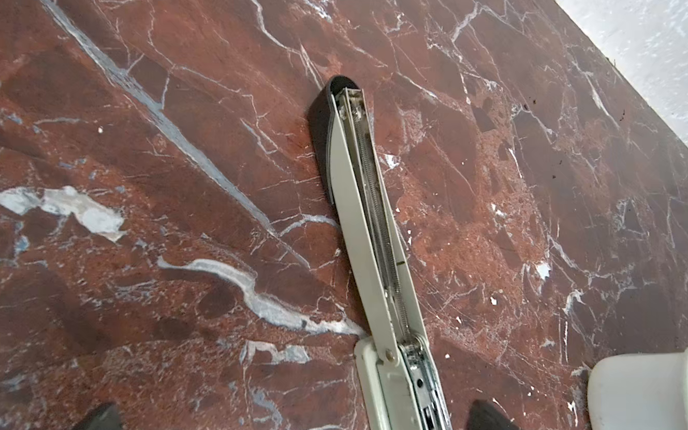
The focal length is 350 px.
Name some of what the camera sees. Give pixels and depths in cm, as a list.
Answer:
- worktop [68,129]: 13.4 cm
- opened stapler [367,215]: 19.0 cm

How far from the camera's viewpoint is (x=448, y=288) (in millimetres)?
249

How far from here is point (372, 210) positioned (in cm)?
19.3

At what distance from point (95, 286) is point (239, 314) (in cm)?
6.2

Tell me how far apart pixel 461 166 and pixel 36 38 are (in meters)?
0.28

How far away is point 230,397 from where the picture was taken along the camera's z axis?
0.15 m

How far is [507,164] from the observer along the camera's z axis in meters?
0.33

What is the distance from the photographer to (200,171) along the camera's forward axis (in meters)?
0.17

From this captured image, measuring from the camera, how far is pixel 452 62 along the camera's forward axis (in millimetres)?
326

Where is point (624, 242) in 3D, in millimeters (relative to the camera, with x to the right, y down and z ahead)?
(304, 29, 434)

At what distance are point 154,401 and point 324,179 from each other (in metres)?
0.13

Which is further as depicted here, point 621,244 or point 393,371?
point 621,244

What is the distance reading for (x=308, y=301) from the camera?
183 mm

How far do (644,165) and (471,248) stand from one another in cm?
41.2

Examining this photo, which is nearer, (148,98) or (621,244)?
(148,98)

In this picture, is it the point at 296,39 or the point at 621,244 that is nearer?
the point at 296,39

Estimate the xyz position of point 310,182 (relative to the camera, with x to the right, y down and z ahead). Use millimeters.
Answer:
(-21, -17, 204)

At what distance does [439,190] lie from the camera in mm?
270
